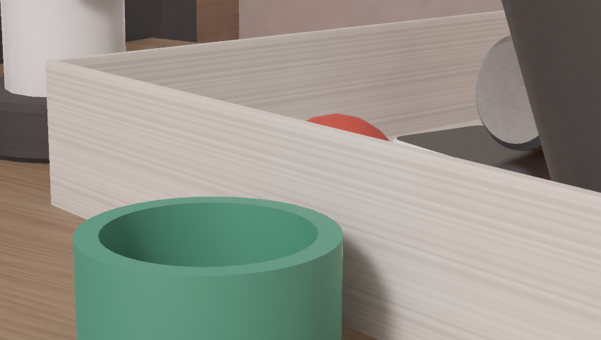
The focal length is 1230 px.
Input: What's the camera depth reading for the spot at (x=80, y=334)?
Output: About 0.417 meters from the camera.
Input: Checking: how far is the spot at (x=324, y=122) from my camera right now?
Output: Roughly 0.539 meters.
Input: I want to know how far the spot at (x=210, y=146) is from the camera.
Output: 0.522 meters from the camera.
